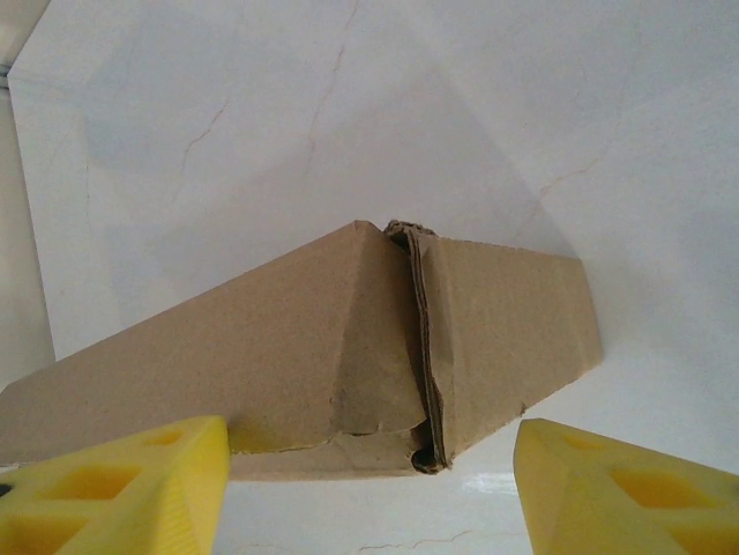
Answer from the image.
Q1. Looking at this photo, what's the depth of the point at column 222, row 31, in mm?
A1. roughly 370 millimetres

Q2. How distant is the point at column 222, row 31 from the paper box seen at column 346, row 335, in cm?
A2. roughly 36.7 centimetres

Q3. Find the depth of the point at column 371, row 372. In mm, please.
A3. roughly 96 millimetres

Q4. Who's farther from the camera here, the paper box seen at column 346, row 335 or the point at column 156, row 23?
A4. the point at column 156, row 23

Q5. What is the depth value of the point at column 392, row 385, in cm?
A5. roughly 9.8 centimetres

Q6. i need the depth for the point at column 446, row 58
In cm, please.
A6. roughly 25.4 centimetres

